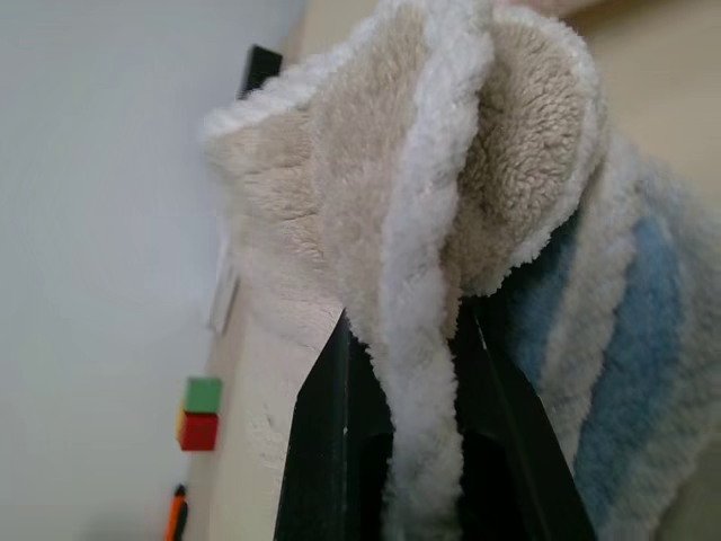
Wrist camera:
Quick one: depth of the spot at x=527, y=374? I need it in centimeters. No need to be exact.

Approximately 8 cm.

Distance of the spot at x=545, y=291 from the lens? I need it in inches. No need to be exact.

The spot at x=545, y=291 sits about 3 in away.

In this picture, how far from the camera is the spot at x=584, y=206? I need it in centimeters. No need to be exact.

Around 7 cm.

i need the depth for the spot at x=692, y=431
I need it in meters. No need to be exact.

Close to 0.07 m.

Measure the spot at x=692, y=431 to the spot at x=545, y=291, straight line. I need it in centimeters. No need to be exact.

approx 3 cm

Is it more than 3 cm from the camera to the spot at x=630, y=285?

yes

